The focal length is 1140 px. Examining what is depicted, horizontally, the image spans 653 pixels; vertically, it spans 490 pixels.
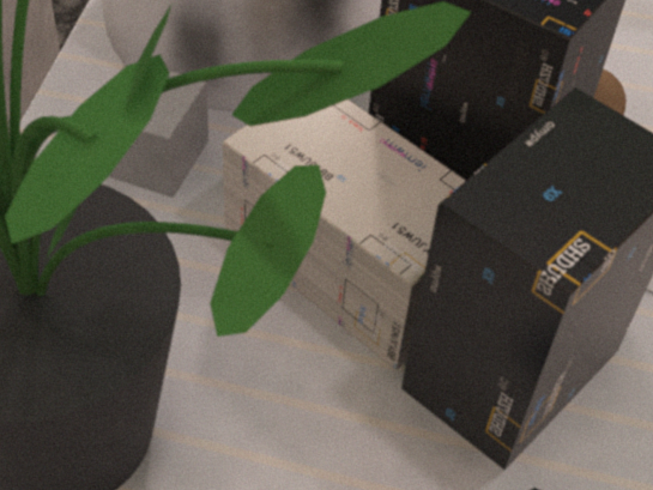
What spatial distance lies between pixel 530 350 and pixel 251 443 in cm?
15.0

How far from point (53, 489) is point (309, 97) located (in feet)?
0.770

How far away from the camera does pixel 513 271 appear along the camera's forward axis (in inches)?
17.85

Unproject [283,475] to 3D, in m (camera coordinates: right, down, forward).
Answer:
(-0.020, 0.109, 0.540)

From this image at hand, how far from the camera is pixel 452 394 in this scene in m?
0.541

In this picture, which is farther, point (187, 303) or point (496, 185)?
point (187, 303)

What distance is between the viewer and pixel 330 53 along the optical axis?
1.185 feet

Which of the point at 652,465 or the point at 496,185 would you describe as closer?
the point at 496,185

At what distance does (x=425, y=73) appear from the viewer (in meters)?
0.567

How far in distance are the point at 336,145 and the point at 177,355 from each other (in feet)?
0.438

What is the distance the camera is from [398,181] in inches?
22.13

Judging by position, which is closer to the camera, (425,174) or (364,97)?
(425,174)

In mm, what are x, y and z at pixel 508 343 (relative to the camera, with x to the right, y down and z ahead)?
(76, 41, 484)

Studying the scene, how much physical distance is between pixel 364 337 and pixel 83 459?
6.69 inches

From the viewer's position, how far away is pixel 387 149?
0.575 m

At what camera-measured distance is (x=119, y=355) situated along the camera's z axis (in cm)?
44.2

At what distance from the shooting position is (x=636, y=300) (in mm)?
550
